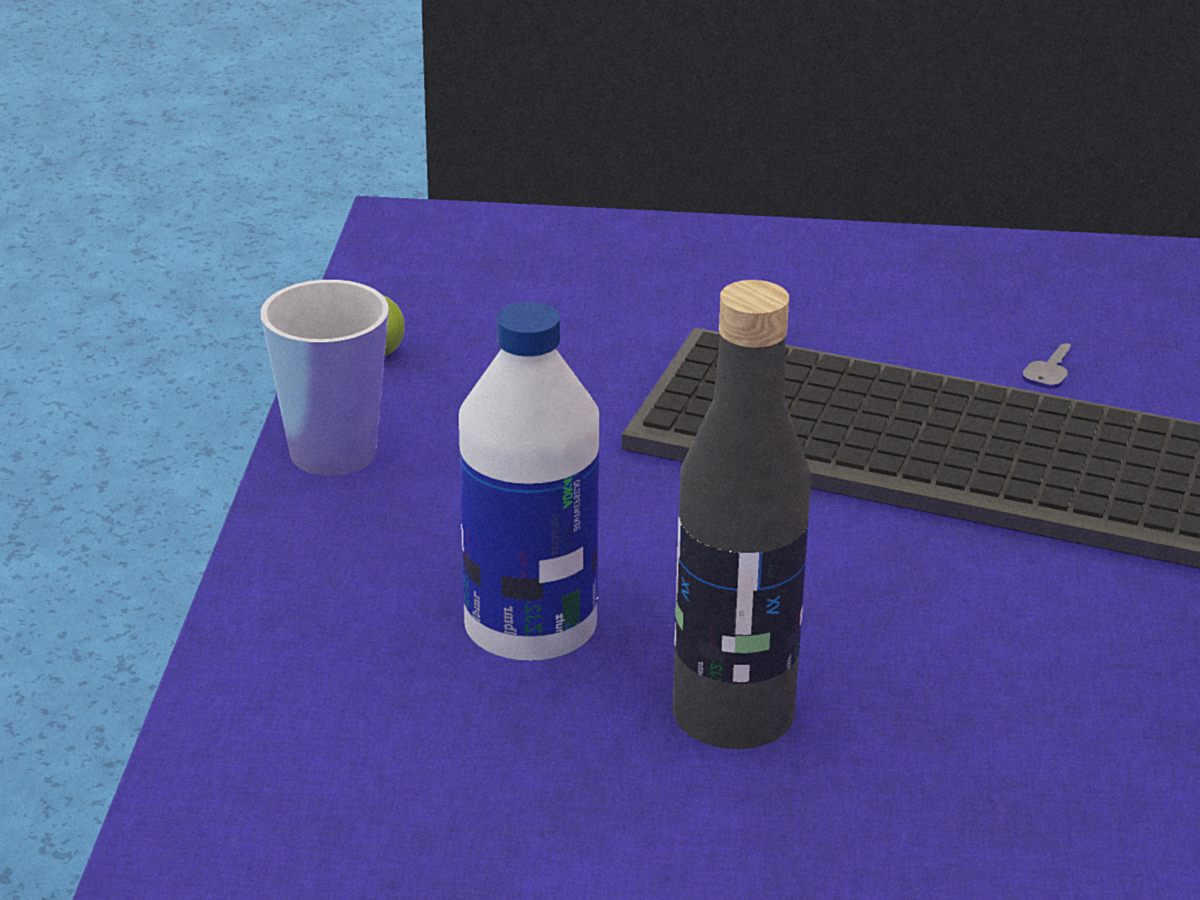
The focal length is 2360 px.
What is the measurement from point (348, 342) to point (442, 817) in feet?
0.988

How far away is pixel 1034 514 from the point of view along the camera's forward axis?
128.1 centimetres

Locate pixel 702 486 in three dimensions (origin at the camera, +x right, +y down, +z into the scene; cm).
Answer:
(4.6, 1.6, 106.5)

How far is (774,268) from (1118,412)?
27.5 centimetres

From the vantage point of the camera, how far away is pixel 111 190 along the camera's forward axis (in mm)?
3058

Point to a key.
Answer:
(1048, 370)

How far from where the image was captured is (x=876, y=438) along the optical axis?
52.66 inches

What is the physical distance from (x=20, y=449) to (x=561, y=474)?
5.001 feet

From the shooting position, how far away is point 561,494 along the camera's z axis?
1.141m

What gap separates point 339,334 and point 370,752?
30.2 cm

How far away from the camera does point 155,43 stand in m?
3.463

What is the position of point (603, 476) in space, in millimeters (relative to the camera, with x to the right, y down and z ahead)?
(2, 15, 1333)

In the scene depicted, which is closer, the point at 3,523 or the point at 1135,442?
the point at 1135,442

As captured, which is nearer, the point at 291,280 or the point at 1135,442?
the point at 1135,442

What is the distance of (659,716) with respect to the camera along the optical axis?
1154mm

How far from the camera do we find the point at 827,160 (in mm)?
1969

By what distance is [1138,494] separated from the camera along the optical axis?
4.238 ft
